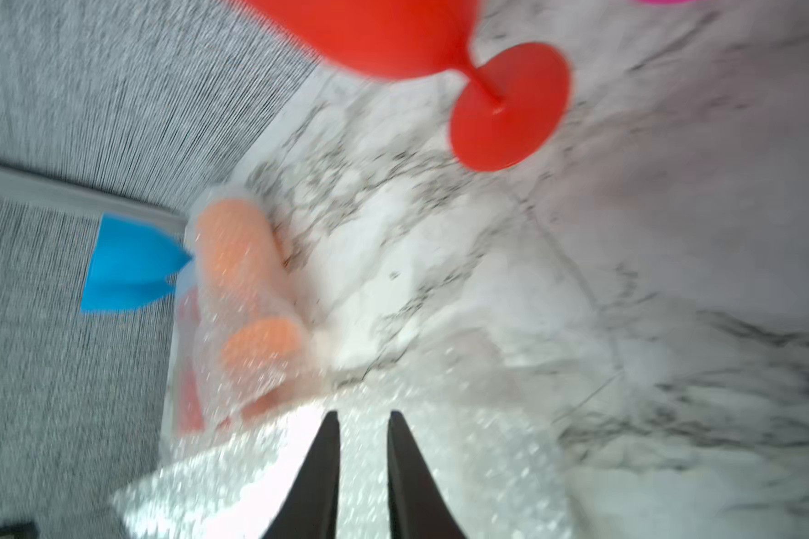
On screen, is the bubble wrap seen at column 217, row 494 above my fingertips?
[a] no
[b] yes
a

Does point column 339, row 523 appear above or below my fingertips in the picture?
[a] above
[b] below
b

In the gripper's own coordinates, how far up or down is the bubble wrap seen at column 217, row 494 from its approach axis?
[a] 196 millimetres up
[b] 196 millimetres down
b

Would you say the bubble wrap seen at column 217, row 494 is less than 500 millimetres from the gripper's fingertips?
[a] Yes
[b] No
a

